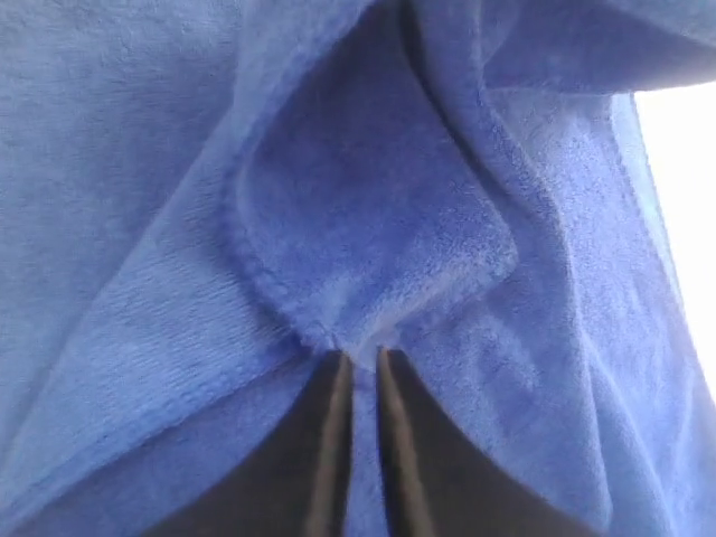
> How far past the fingertips, in the pointing direction, is the blue towel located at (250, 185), in centimeters?
5.0 cm.
> How much do the fingers need to go left or right to get in line with the blue towel, in centimeters?
Left: 3.1 cm.
> In the wrist cam view, is the blue towel up or down from where the gripper points, and by how much, in centimeters?
Up: 3.3 cm.
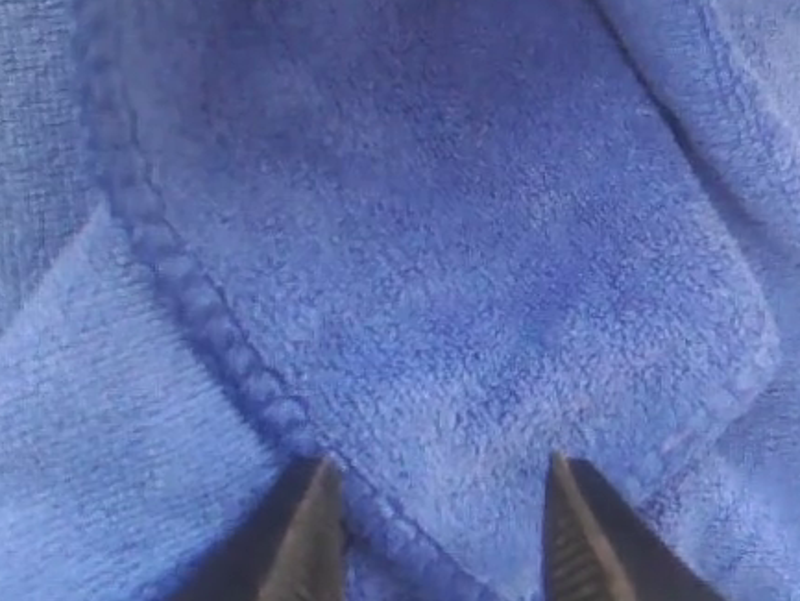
> How far past the fingertips, in the pointing direction, is the blue towel located at (494, 174), in centimeters?
5.3 cm.
> How much do the fingers need to go left or right to get in line with the blue towel located at (494, 174), in centimeters?
Right: 1.0 cm.
> In the wrist cam view, is the blue towel located at (494, 174) up or down from where the gripper points, and by how much, in centimeters?
Up: 3.4 cm.
